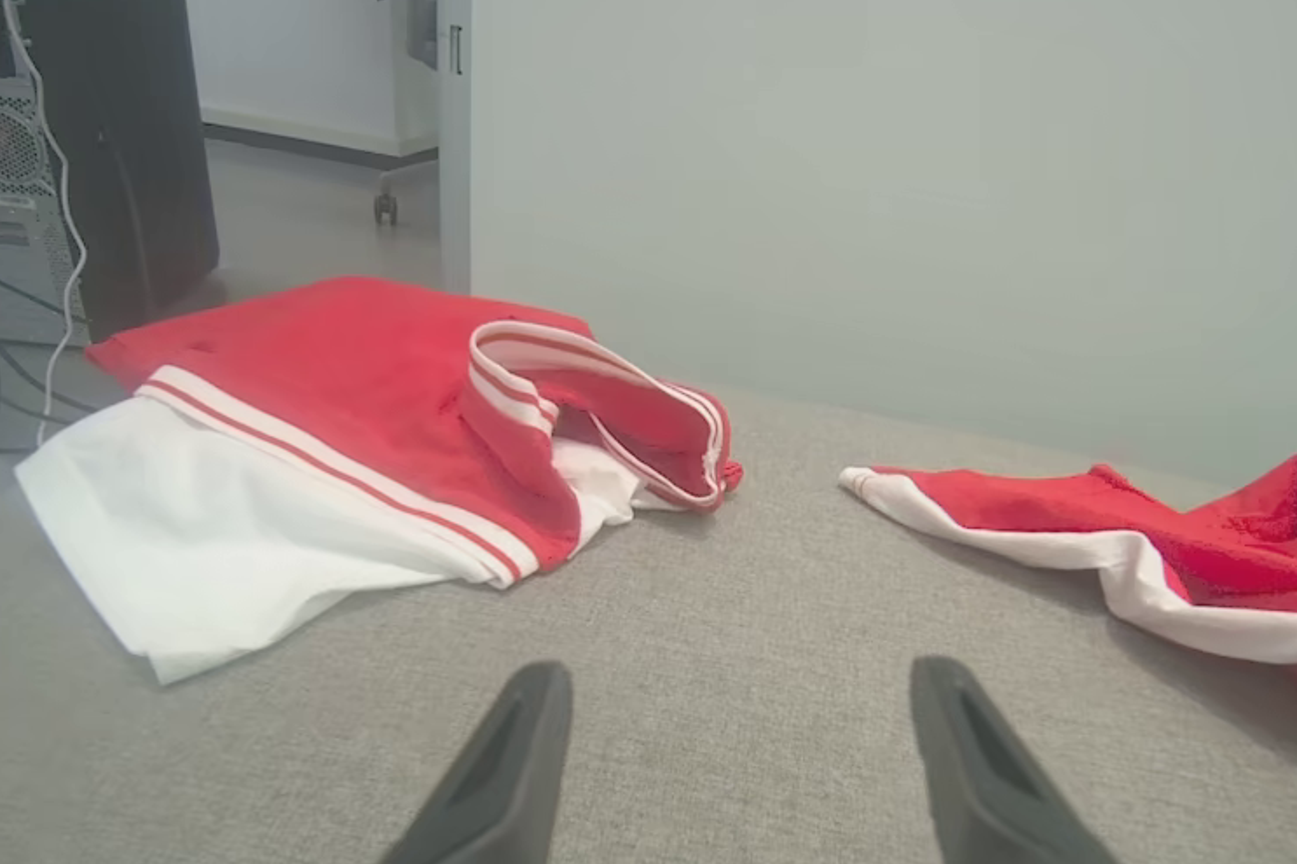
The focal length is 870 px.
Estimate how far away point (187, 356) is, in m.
0.333
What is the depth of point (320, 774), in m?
0.229
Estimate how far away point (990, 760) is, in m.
0.085
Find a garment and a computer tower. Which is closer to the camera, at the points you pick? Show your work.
Garment: pixel (379, 433), depth ~ 32.3 cm
Computer tower: pixel (107, 32), depth ~ 111.0 cm
Compare the depths: 32.3 < 111.0
Closer to the camera: garment
